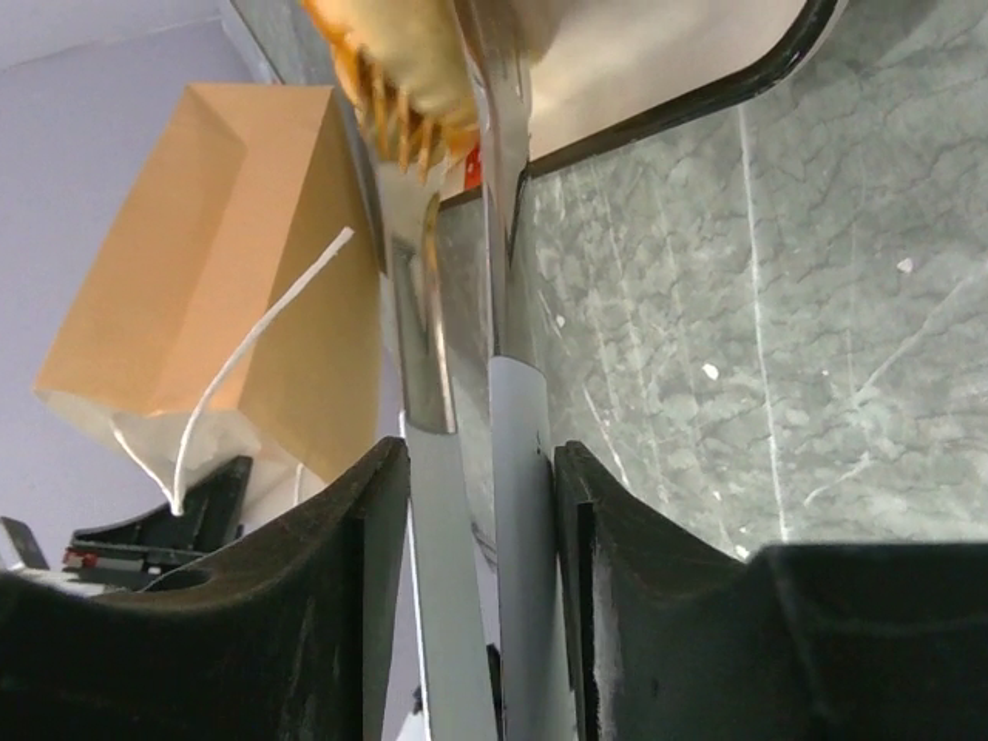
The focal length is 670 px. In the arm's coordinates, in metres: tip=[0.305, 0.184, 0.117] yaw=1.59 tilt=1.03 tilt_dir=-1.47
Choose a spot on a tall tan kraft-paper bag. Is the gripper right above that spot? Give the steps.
Tall tan kraft-paper bag: at (241, 201)
Where the gripper would land: (832, 269)
Gap right in the picture ≈ -0.325 m
Gap up in the picture ≈ -0.160 m (measured in the arm's xy plane; from this camera angle, the point appears above the landing spot)
Picture right, in the arm's axes = (cos(yaw), sin(yaw)) = (cos(1.59), sin(1.59)) = (-0.019, 1.000)
Picture up, in the arm's axes = (-sin(yaw), cos(yaw)) = (-1.000, -0.019)
Move = gap right · picture right + gap up · picture up = -0.325 · (-0.019, 1.000) + (-0.160) · (-1.000, -0.019) = (0.166, -0.322) m
Target = tip + move = (0.305, 0.184) + (0.166, -0.322) = (0.471, -0.138) m
Length of the move = √(0.166² + (-0.322)²) = 0.362 m
Lined up (within 0.02 m)? 0.362 ≥ 0.02, so no
